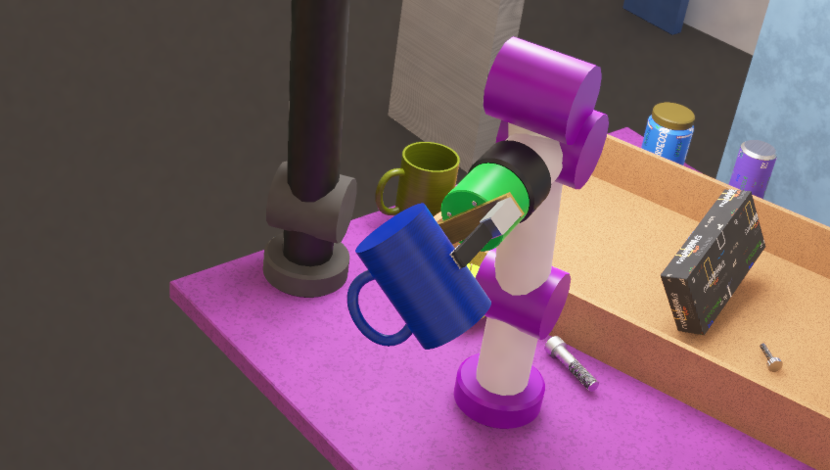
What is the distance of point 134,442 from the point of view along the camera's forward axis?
2.688 metres

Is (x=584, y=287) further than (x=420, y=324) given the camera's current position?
Yes

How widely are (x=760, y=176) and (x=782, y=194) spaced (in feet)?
1.713

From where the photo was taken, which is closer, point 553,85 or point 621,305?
point 553,85

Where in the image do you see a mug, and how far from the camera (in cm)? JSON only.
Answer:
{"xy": [421, 179], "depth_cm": 171.3}

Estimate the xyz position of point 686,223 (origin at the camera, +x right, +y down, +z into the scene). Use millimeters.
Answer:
(400, -17, 1880)

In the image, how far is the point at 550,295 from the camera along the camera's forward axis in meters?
1.366

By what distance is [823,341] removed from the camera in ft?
5.515

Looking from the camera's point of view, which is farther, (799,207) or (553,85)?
(799,207)

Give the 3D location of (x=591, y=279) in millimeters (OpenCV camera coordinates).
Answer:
(239, 60, 1731)

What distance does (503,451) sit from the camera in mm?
1436

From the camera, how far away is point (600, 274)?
1744 millimetres

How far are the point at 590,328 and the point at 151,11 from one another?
10.337ft

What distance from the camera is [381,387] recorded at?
1.500m

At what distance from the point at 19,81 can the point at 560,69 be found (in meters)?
3.026

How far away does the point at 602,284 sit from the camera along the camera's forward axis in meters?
1.725

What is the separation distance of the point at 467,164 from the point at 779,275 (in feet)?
6.561

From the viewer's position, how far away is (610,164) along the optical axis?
76.16 inches
